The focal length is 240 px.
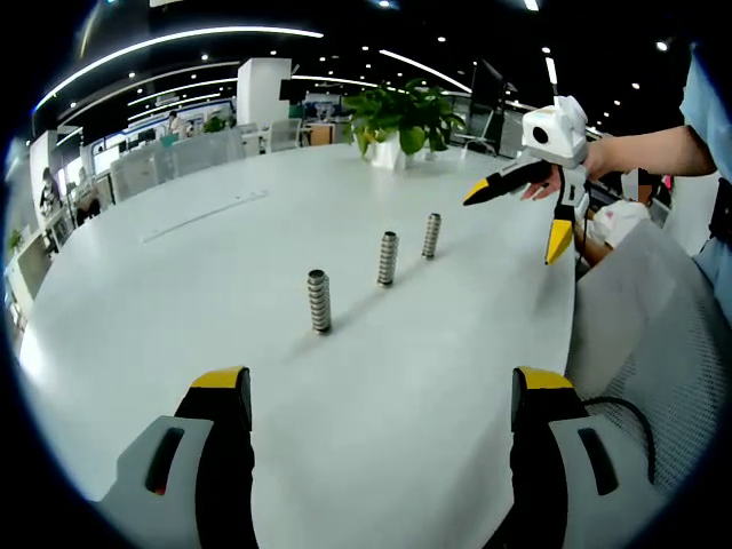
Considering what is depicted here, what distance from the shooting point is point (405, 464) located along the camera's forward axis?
108 mm

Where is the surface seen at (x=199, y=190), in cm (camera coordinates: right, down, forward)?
(-48.3, -21.1, 51.2)

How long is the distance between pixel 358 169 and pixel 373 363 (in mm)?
621

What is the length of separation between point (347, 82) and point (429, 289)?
6.710 meters

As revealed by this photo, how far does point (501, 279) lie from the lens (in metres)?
0.269

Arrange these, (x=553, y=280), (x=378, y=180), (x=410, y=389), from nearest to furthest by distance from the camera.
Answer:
1. (x=410, y=389)
2. (x=553, y=280)
3. (x=378, y=180)

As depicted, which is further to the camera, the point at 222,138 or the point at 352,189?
the point at 222,138

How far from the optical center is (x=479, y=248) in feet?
1.080

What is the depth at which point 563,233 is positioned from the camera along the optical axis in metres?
0.186

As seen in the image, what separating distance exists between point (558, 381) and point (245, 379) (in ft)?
0.448

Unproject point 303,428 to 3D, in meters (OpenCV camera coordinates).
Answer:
(-0.046, 0.102, 0.124)

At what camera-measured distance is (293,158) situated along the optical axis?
0.824 metres

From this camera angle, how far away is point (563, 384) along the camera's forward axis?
70 mm

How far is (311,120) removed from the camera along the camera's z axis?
4694mm

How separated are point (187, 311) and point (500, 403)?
0.957 ft

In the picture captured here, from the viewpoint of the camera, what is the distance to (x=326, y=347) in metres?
0.180

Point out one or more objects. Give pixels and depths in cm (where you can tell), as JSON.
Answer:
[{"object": "mesh chair", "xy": [641, 332]}, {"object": "potted plant", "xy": [403, 118], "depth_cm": 56.1}, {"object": "white power strip", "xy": [205, 214], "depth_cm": 37.7}]

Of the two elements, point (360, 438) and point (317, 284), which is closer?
point (360, 438)
